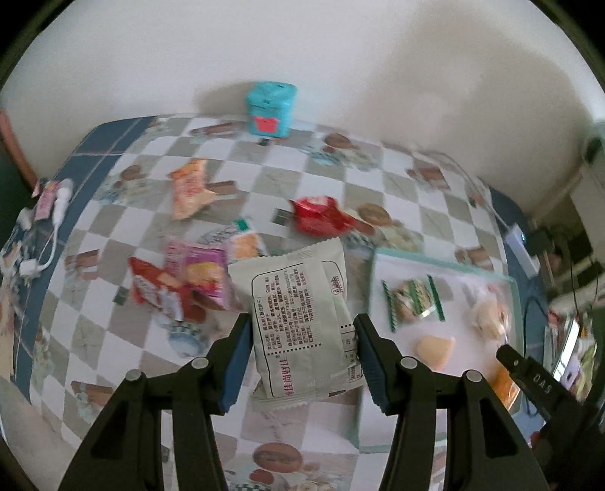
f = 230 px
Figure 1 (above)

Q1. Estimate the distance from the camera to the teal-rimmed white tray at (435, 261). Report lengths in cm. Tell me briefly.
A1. Close to 27.6 cm.

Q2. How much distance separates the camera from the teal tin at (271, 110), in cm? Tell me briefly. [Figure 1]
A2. Close to 32.3 cm.

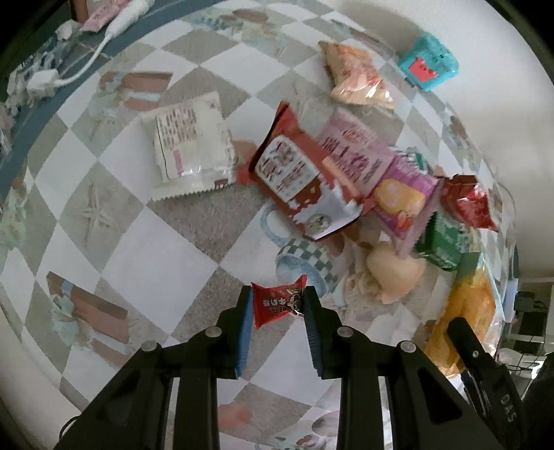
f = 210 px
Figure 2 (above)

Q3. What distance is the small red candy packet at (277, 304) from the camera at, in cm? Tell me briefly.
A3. About 12.0 cm from the camera.

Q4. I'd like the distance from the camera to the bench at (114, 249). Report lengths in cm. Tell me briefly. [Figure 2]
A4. Close to 11.8 cm.

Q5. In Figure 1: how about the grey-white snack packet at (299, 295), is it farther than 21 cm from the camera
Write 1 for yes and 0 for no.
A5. 0

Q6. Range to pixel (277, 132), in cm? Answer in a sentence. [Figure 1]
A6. The camera is 37.3 cm from pixel (277, 132).

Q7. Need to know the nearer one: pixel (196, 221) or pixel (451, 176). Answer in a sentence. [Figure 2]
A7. The closer one is pixel (196, 221).

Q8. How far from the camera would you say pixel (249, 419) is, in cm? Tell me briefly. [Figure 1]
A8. Around 19.7 cm.

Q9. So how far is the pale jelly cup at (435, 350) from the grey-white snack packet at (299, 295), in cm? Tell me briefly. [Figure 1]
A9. Best guess: 21.4 cm.

